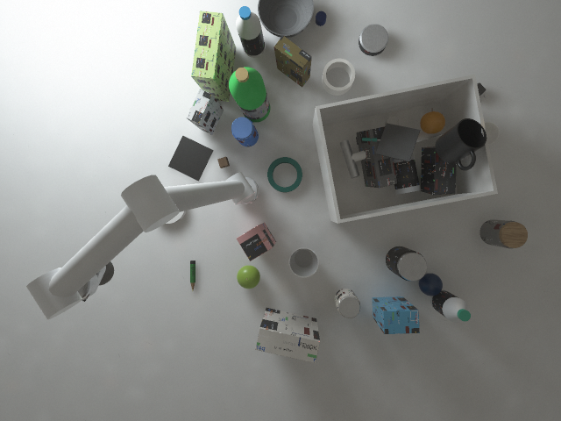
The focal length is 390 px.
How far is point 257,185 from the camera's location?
1.180m

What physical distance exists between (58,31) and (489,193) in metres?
1.358

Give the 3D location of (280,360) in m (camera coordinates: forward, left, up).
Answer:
(1.212, -0.001, -0.467)

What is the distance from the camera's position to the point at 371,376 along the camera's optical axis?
1.199m

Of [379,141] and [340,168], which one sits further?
[340,168]

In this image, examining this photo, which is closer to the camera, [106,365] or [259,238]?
[259,238]

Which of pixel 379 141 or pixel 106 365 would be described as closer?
pixel 379 141

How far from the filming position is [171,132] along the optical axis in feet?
4.011

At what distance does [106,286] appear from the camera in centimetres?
123.6

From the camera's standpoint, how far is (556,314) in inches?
46.15

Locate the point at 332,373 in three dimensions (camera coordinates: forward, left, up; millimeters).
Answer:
(1204, -161, -502)

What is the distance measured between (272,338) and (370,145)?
0.583 metres

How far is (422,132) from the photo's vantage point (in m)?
1.111

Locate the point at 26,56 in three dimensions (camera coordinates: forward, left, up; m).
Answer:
(1.243, 0.808, 0.490)

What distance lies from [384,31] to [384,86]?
15.7 cm

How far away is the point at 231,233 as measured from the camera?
1216 millimetres

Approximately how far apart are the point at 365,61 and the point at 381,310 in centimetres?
73.9

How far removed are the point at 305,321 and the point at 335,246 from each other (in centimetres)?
24.0

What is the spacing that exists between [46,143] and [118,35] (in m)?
0.412

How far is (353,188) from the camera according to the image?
119.5 centimetres

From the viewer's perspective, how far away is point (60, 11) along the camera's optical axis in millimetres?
1237
